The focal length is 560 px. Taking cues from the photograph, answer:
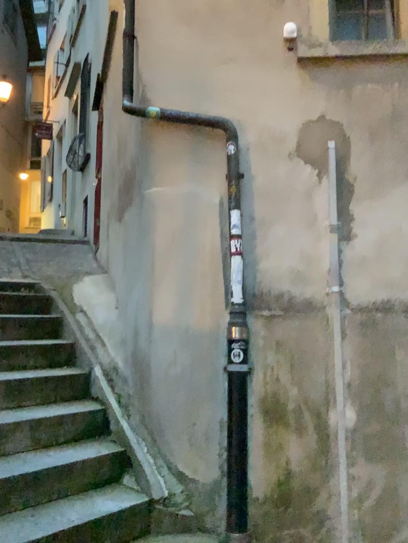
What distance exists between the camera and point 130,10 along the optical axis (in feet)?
12.0

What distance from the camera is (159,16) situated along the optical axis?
3566mm

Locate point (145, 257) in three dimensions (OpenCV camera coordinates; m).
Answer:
(-0.36, -0.09, 3.46)

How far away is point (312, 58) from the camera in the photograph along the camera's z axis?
3399 mm

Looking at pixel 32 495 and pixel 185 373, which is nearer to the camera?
pixel 32 495

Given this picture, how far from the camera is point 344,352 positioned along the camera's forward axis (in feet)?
10.2

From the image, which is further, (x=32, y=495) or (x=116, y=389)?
(x=116, y=389)

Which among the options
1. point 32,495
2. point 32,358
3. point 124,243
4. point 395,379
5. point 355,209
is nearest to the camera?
point 32,495

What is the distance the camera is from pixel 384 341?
3101 millimetres

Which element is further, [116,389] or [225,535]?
[116,389]

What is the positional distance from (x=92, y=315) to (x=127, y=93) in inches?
67.4

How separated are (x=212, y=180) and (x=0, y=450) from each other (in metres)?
1.89

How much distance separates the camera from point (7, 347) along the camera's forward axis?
156 inches

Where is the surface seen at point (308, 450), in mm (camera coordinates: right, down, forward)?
(549, 946, 3034)

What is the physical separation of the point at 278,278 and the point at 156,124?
4.07 feet

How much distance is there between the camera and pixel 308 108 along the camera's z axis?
339 cm

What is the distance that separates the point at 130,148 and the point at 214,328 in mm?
1357

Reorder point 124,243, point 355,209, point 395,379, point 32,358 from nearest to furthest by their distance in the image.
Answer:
1. point 395,379
2. point 355,209
3. point 124,243
4. point 32,358

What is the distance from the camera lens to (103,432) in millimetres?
3497

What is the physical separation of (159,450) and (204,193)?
5.01 ft

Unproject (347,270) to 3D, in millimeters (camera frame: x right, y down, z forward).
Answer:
(816, -7, 3203)

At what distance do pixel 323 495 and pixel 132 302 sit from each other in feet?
5.10

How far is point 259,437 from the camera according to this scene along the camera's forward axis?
3.07 meters
